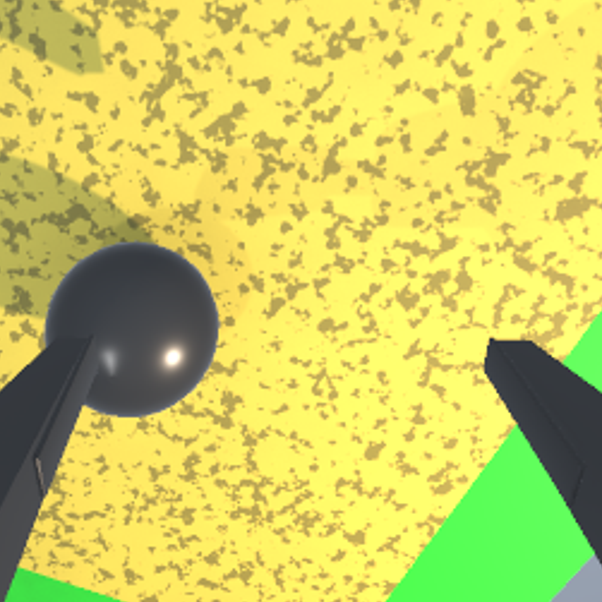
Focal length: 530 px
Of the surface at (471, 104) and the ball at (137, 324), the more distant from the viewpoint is the surface at (471, 104).
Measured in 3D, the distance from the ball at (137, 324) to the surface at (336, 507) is 151 mm.
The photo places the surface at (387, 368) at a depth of 227 mm.
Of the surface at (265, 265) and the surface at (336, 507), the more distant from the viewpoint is the surface at (336, 507).
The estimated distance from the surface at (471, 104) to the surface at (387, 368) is 106 mm.
